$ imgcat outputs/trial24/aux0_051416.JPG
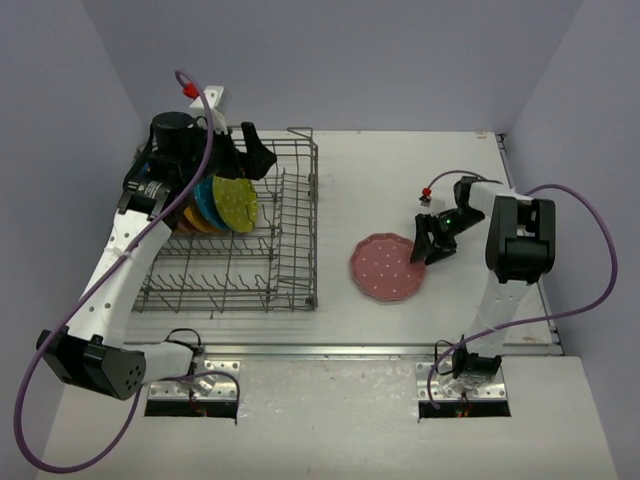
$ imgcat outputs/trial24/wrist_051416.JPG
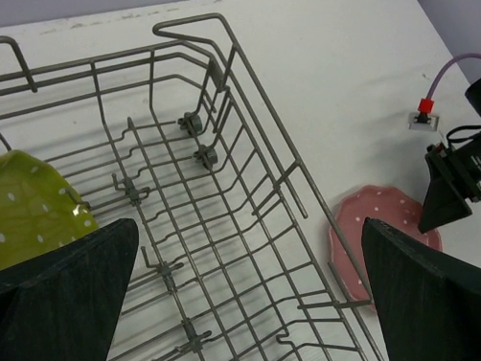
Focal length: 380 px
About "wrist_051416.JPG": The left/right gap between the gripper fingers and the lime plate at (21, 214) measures 0.20 meters to the left.
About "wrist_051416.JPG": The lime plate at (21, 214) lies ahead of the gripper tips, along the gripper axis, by 0.10 meters.
